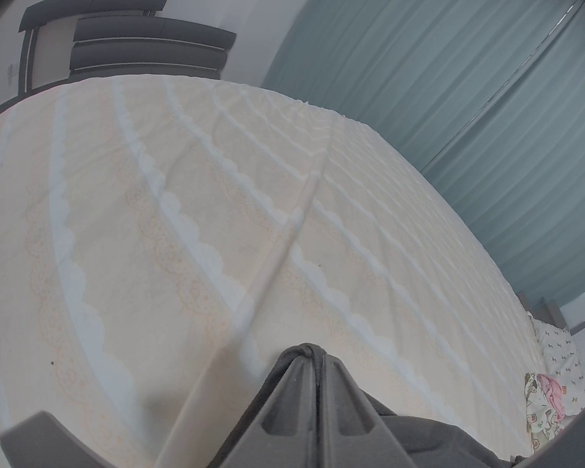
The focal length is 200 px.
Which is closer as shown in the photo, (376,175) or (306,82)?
(376,175)

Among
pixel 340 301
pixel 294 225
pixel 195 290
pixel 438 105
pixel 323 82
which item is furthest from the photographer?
pixel 323 82

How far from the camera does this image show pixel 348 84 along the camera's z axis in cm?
139.2

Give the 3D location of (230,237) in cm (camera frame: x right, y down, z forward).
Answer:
(-4.5, 0.2, 14.2)

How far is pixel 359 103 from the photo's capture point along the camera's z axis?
1.392 meters

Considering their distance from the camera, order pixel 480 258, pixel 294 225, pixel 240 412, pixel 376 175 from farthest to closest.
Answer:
pixel 480 258 → pixel 376 175 → pixel 294 225 → pixel 240 412

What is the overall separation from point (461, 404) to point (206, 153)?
0.393 meters

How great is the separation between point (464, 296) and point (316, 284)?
327 millimetres

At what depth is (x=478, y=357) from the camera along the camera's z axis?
18.0 cm

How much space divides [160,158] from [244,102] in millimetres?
256

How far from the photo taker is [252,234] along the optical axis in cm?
15.3

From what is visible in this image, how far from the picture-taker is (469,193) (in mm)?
1053

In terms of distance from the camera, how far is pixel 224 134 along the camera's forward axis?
0.242m

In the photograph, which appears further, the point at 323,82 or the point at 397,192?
the point at 323,82

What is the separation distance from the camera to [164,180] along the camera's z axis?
0.150 meters

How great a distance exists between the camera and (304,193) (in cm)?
22.5

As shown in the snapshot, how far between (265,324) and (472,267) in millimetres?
603

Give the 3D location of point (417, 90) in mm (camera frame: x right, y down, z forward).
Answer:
(854, -1070, 1084)

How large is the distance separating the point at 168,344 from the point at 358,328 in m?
0.128

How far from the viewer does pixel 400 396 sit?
0.109 meters

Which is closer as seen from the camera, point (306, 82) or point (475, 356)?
point (475, 356)

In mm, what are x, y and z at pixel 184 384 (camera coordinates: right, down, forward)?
(-54, 69, 73)

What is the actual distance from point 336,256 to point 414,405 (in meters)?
0.152
